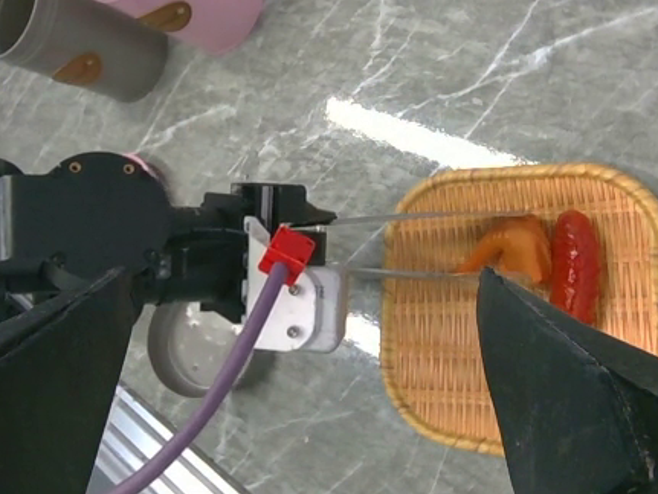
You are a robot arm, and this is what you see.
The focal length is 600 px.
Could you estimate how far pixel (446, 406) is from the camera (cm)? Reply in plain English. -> The distance between the lens and pixel (446, 406) is 44.3cm.
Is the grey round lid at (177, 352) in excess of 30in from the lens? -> no
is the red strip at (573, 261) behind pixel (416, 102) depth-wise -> no
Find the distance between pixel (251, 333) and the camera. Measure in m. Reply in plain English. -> In camera coordinates, pixel (251, 333) has a depth of 0.262m.
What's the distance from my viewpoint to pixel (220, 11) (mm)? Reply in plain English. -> In this image, the depth of pixel (220, 11) is roughly 548mm.
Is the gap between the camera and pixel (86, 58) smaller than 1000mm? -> yes
